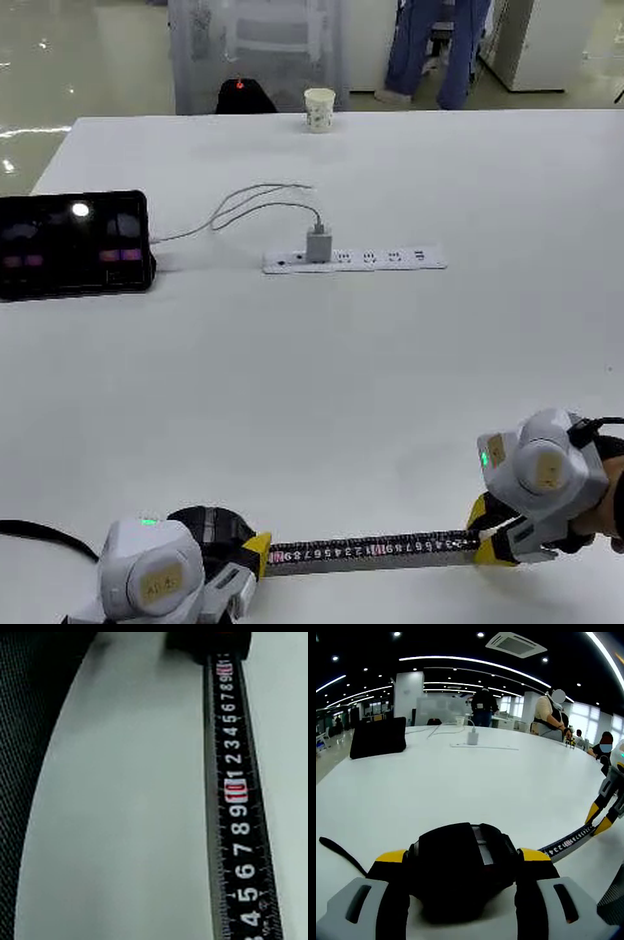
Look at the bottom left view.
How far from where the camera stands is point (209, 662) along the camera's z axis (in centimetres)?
22.0

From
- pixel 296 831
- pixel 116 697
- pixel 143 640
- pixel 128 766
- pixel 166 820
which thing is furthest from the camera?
pixel 143 640

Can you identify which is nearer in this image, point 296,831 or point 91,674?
point 296,831

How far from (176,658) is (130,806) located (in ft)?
0.425

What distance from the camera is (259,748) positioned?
0.174m

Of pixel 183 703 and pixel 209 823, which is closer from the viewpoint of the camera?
pixel 209 823

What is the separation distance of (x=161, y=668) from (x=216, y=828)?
14.4cm

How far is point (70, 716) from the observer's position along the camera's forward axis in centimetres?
23.8

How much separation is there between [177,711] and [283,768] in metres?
0.078

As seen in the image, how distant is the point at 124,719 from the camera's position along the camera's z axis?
21.7 centimetres

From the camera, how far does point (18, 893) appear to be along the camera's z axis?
0.170m

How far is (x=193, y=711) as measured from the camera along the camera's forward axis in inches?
8.02

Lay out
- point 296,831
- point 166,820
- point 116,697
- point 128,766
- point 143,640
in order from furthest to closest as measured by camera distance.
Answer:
1. point 143,640
2. point 116,697
3. point 128,766
4. point 166,820
5. point 296,831

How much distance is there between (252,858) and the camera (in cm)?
13.2

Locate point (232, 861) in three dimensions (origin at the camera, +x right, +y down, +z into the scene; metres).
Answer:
(0.032, 0.031, 0.133)

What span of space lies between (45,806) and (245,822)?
0.392 feet

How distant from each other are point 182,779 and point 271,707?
71 mm

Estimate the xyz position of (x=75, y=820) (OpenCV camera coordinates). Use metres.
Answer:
(-0.045, 0.018, 0.183)

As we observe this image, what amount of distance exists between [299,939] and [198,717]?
0.137 meters

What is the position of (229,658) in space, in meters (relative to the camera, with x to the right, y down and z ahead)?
(0.047, -0.090, 0.217)

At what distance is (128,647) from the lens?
0.273 meters

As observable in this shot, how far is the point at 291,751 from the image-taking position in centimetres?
16.8
